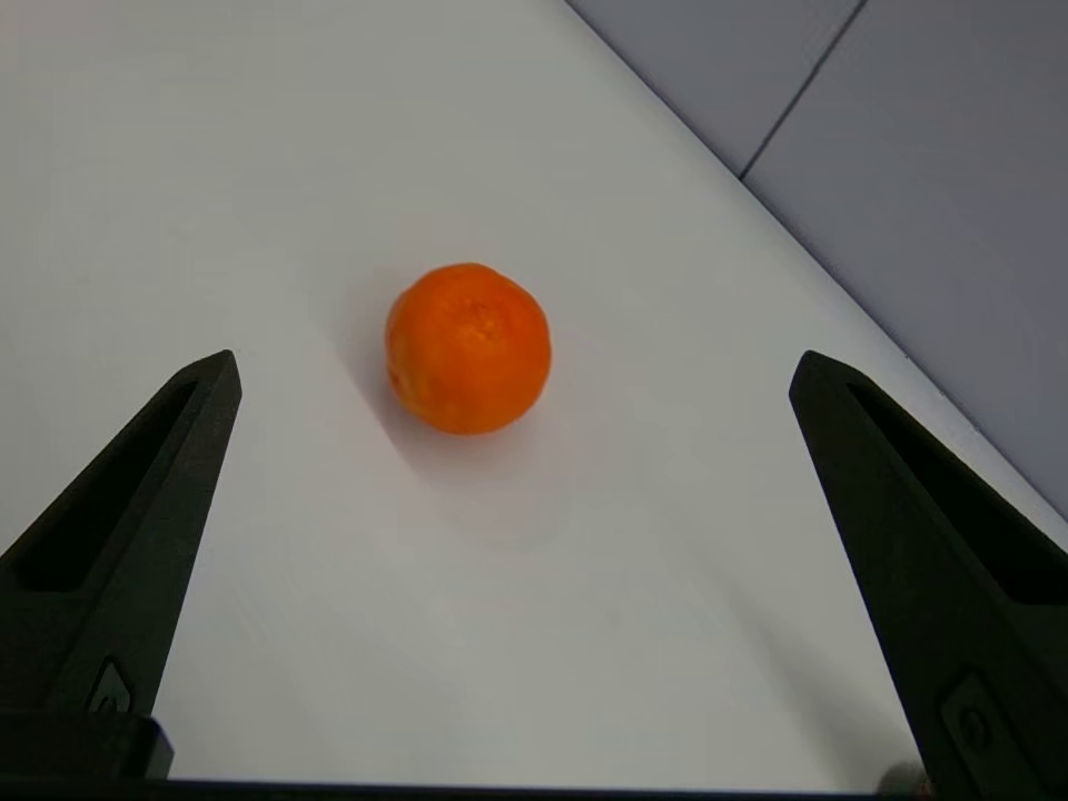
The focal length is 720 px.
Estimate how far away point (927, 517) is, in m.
0.088
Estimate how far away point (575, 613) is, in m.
0.325
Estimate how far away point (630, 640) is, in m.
0.322
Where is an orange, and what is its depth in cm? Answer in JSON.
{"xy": [467, 326], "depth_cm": 30.7}
